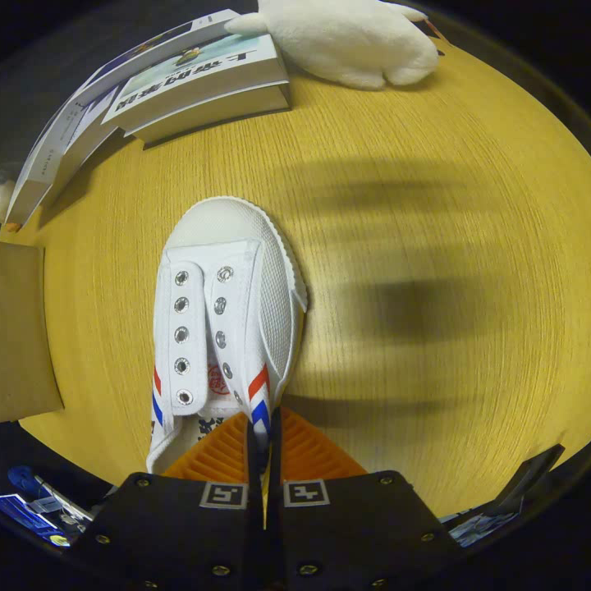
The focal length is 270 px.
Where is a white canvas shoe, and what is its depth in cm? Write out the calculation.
Pixel: (229, 288)
Endpoints: (153, 333), (299, 339)
Span in the image = sqrt((299 - 153)^2 + (339 - 333)^2) = 146 px
True span ≈ 8.1 cm
Distance from the camera = focal length * true span / span in the image = 270 * 8.1 / 146 = 15.0 cm
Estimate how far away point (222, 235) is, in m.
0.149
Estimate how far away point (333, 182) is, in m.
0.170
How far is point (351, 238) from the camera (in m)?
0.168
